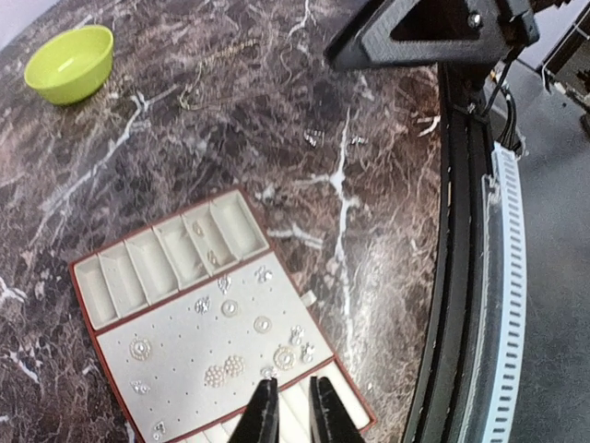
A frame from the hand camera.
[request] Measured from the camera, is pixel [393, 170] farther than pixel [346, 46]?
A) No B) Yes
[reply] B
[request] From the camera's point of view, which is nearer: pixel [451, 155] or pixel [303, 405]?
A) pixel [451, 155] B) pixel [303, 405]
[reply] B
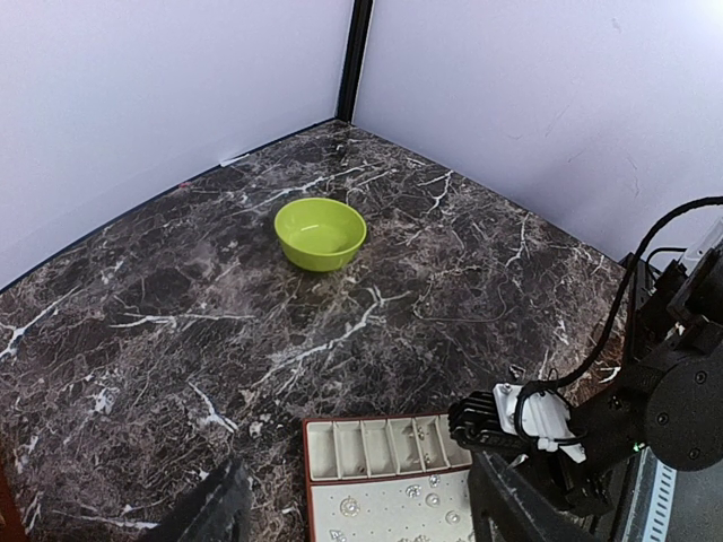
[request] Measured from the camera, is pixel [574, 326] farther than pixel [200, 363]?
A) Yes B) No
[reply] A
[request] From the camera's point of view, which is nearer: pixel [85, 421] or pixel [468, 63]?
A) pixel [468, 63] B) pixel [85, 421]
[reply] B
